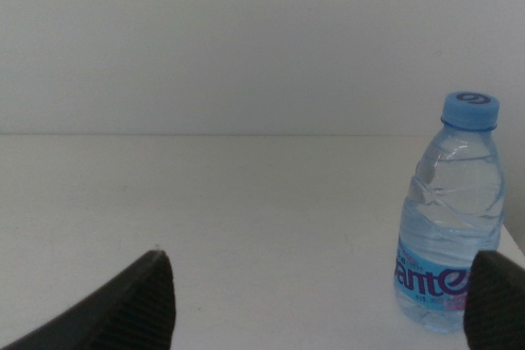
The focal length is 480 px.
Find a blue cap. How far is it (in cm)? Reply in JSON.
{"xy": [471, 109], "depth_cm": 27.3}
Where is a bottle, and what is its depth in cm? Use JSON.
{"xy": [452, 211], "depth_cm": 29.6}
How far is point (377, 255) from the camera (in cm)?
41.2
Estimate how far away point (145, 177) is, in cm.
53.5
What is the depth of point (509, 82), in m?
0.605
